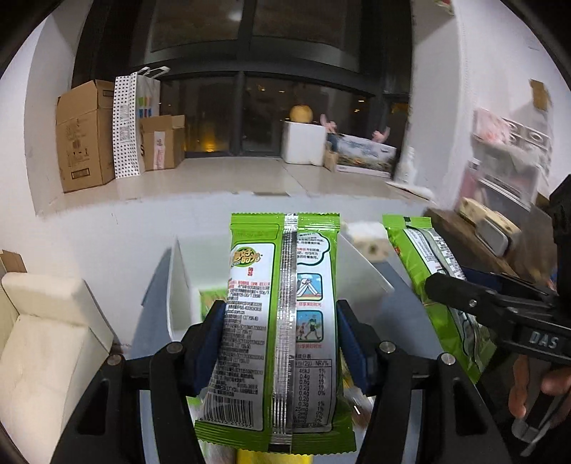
pixel (400, 99) further from lens than pixel (178, 387) -> yes
Work out how far pixel (133, 105) is from the camera's viewpoint. (Unit: cm) Roughly is fine. -> approx. 50 centimeters
Pixel (269, 124) is how far from the camera? (Unit: cm) Roughly is fine. -> approx. 94 centimeters
Along the viewing direction, how far away is pixel (413, 126)? (Unit: cm) Roughly is fine. -> approx. 73 centimeters
